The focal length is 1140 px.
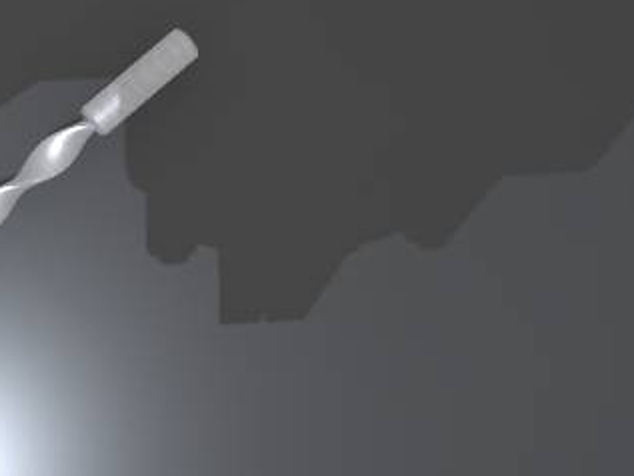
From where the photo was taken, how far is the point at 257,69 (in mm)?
290

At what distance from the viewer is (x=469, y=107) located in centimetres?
30.2

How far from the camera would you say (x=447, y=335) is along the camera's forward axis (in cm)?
30.1

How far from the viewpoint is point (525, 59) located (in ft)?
1.003
